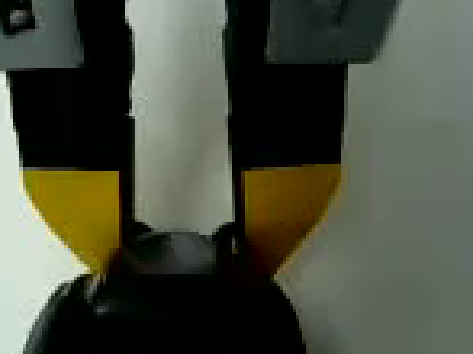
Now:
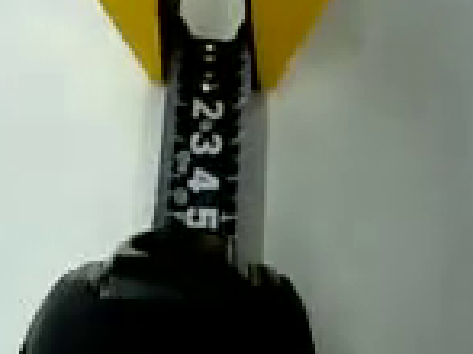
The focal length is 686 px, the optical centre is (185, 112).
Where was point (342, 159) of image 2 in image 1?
hidden
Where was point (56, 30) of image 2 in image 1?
hidden
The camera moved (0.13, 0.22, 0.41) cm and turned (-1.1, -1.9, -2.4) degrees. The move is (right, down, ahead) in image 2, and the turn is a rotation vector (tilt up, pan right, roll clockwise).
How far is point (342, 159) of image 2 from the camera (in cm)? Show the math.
In image 1: hidden, so can't triangulate
Depth by eye ≈ 18.3 cm
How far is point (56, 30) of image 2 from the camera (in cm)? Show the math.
In image 1: hidden, so can't triangulate
Depth by eye ≈ 20.8 cm
